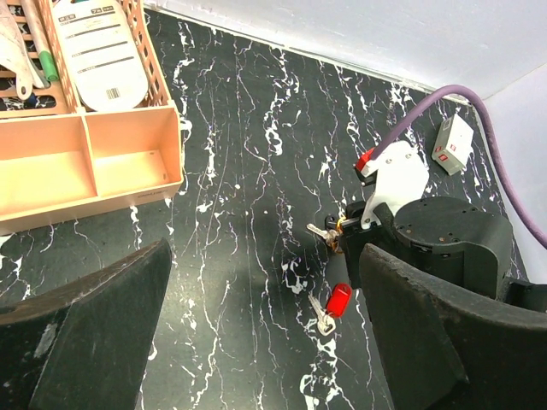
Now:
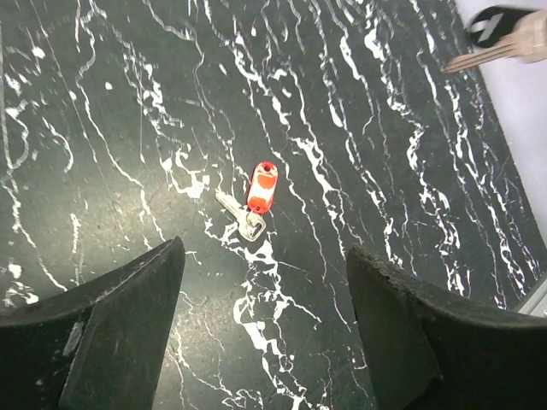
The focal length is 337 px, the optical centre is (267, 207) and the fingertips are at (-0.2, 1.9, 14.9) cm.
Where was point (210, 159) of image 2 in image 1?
[310, 271]
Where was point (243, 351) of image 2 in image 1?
out of view
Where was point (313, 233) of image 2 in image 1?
[366, 345]
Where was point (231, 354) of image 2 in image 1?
out of view
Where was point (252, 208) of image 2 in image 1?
[329, 312]
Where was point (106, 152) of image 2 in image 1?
[254, 250]
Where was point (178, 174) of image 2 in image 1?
[289, 275]
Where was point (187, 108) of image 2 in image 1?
[304, 236]
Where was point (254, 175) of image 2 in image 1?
[334, 290]
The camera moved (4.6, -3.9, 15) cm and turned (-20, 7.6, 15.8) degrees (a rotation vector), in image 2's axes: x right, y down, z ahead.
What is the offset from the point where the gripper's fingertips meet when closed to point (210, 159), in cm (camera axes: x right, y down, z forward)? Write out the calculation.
In image 1: (310, 271)
Lens distortion: small
With the camera's turn undone = (310, 271) rotated by (20, -7.6, -15.8) degrees = (265, 146)
Parallax in x = 265 - 210 = 55 px
Pixels from centre = 265 - 267 = -2 px
Depth = (focal length * move right - pixels from centre * move ahead) / parallax = (337 * 4.6 - (-2) * 15) / 55 = (1550.2 - (-30)) / 55 = 1580.2 / 55 = 28.7 cm
Right of the camera = (x - centre x) * depth / focal length = (210 - 267) * 28.7 / 337 = -4.9 cm
Down from the camera = (y - centre y) * depth / focal length = (159 - 207) * 28.7 / 337 = -4.1 cm
From the fingertips = (right, down, depth) - fingertips = (-4.9, -4.1, 28.7) - (-0.2, 1.9, 14.9) = (-4.7, -6.0, 13.8) cm
Is that point where the fingertips would close? no
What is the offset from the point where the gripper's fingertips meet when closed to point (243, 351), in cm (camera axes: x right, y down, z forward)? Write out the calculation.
In image 1: out of view, so can't triangulate
Depth ≈ 27.6 cm
Right of the camera = (x - centre x) * depth / focal length = (243 - 267) * 27.6 / 337 = -2.0 cm
Down from the camera = (y - centre y) * depth / focal length = (351 - 207) * 27.6 / 337 = 11.8 cm
From the fingertips = (right, down, depth) - fingertips = (-2.0, 11.8, 27.6) - (-0.2, 1.9, 14.9) = (-1.8, 9.9, 12.7) cm
Is that point where the fingertips would close? no
